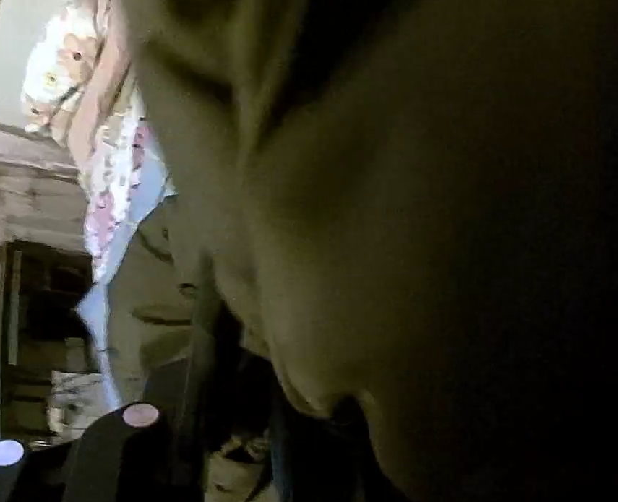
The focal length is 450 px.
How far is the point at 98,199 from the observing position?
3.083 ft

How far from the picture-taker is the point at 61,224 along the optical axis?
1.52 metres

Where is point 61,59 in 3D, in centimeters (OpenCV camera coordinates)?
(-55.0, -43.3, 82.7)

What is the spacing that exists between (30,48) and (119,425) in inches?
56.97

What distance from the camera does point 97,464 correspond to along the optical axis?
0.202 feet

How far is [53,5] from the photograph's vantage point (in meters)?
1.00

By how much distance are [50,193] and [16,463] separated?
1570mm

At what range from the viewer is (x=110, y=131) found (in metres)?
0.93

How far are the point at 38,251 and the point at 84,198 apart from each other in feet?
1.35

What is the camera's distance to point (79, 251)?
5.596 ft

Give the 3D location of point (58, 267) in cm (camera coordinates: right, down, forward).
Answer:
(-103.7, 8.5, 165.5)

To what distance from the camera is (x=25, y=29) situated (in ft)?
3.35

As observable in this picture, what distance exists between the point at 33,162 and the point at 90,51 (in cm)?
68.9

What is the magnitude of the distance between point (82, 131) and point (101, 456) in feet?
3.63

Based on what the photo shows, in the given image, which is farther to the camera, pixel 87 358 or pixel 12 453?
pixel 87 358

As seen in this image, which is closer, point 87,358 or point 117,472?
point 117,472

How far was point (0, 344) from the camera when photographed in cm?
125.4

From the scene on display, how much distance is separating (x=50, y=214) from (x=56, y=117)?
0.61 metres

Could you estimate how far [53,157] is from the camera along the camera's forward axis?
4.437 ft

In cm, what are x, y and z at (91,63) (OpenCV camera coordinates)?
(-48.1, -42.1, 85.2)
